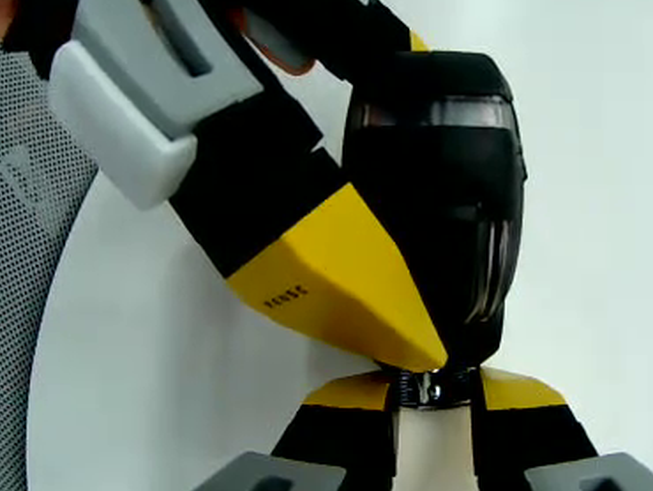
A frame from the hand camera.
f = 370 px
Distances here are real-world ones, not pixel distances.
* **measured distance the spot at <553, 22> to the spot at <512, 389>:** 28 cm
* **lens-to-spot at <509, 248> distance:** 8 cm
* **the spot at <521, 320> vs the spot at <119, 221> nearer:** the spot at <521, 320>
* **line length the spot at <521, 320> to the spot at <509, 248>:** 7 cm
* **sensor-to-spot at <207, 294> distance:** 16 cm
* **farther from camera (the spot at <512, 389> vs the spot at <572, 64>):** the spot at <572, 64>
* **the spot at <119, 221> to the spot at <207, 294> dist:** 8 cm
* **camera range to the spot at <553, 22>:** 22 cm
